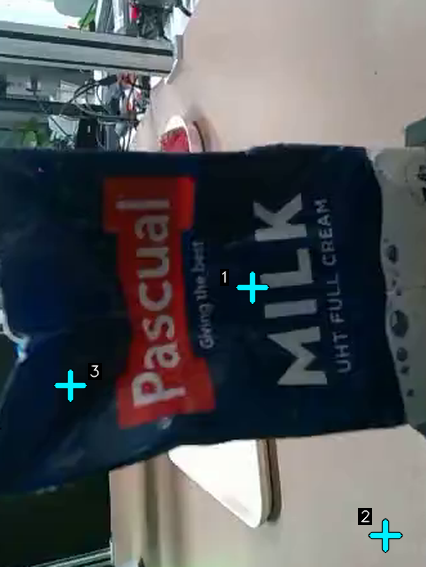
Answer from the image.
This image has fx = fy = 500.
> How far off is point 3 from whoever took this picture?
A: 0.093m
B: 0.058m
A
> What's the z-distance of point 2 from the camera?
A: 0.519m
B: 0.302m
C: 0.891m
B
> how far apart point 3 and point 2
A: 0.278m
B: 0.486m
A
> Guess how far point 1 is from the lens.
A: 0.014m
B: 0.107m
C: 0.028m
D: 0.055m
B
